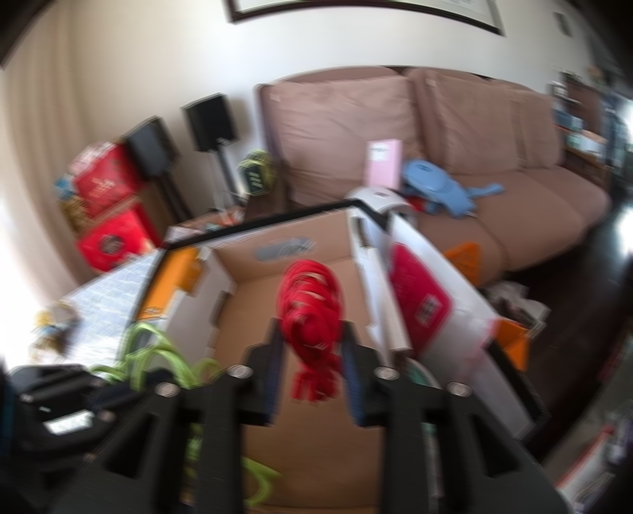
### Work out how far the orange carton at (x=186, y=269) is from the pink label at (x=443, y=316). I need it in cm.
26.9 centimetres

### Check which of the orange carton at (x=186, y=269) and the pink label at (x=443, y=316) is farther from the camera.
The orange carton

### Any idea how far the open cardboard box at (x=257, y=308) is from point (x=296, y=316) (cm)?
17.0 centimetres

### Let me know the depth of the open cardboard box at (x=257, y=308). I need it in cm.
25.5 centimetres

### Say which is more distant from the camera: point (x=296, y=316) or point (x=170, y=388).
Point (x=296, y=316)

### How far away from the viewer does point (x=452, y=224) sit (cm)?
63.4 centimetres

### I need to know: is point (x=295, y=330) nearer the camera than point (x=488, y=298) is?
Yes

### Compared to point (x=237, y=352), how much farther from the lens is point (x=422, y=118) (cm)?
60.8 centimetres

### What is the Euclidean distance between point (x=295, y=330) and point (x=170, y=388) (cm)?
5.6 centimetres

